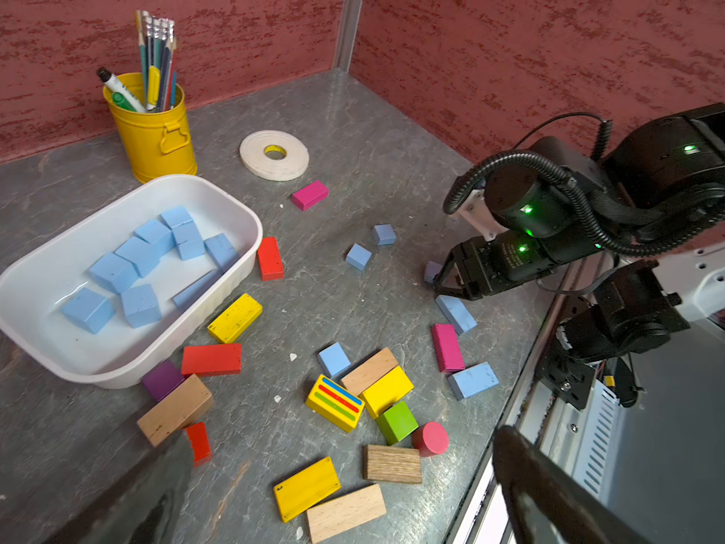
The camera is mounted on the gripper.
[request] What is the lateral distance, with direction, from the gripper tips to the red block at (214, 359)?
A. 141 millimetres to the left
B. 141 millimetres to the right
[reply] A.
[request] How far should the end effector advance along its axis to be level with the white tray at (108, 359)?
A. 103 millimetres
B. 187 millimetres
[reply] B.
[request] The gripper must shift which way to line up with the white tray at (108, 359), left or right?
A. left
B. right
[reply] A.
[request] How far to go forward till I'm level with the red block at (214, 359)?
A. 42 millimetres
B. 91 millimetres
C. 196 millimetres
[reply] C.
